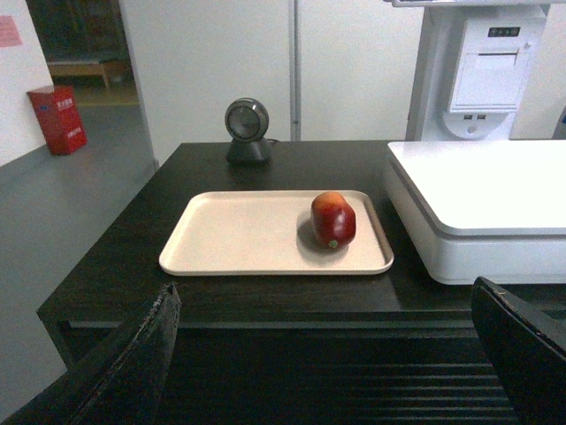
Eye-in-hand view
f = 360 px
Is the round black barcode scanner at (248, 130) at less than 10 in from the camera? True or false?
False.

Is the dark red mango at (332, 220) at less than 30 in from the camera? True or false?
True.

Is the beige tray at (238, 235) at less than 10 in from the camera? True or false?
False.

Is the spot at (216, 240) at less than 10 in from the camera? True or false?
False.

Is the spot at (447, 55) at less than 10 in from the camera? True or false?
False.

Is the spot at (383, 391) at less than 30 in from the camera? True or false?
True.

